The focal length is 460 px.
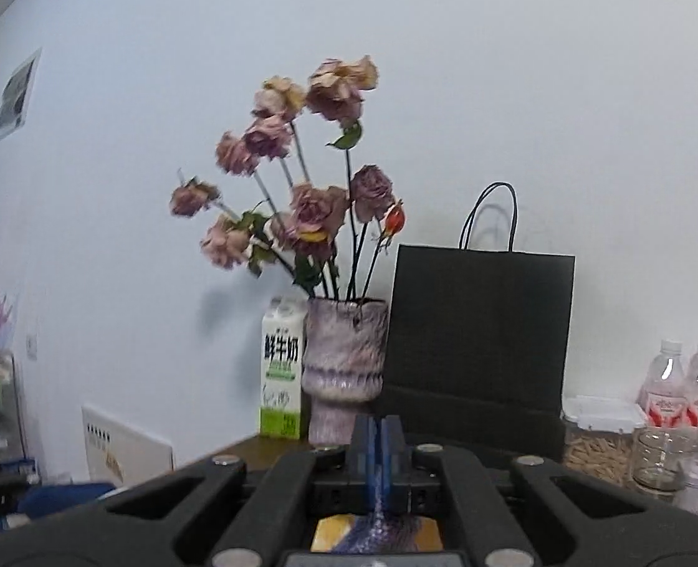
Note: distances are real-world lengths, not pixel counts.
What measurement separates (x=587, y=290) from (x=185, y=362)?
826 millimetres

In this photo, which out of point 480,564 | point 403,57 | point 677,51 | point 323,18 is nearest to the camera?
point 480,564

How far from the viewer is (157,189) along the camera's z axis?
3.398 feet

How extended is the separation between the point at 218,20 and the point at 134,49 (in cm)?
33.8

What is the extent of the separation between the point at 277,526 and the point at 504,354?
55.5 centimetres

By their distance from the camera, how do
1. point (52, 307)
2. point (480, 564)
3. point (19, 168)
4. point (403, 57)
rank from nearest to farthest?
point (480, 564), point (403, 57), point (52, 307), point (19, 168)

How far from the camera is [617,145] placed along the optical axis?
596mm

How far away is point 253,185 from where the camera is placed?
89.7 cm

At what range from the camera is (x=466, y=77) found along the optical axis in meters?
0.704

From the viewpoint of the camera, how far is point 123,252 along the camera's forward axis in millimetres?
1094

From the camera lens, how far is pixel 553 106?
641mm

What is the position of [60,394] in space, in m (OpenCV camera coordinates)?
(-0.956, 0.342, 1.280)

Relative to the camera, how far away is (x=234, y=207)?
0.922 metres

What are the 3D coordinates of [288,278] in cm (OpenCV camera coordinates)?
(-11.2, -0.9, 86.0)

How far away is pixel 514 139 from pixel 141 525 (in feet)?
2.381

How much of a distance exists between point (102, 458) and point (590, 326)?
1.300 m

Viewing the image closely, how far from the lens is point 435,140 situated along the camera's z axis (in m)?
0.729

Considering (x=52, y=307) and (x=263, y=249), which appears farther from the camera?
(x=52, y=307)

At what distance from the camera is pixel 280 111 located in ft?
1.998

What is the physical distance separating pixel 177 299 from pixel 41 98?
3.838 feet

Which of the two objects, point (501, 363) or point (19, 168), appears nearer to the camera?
point (501, 363)

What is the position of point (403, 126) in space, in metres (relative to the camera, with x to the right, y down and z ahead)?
(0.090, -0.268, 0.755)

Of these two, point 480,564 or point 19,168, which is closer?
point 480,564
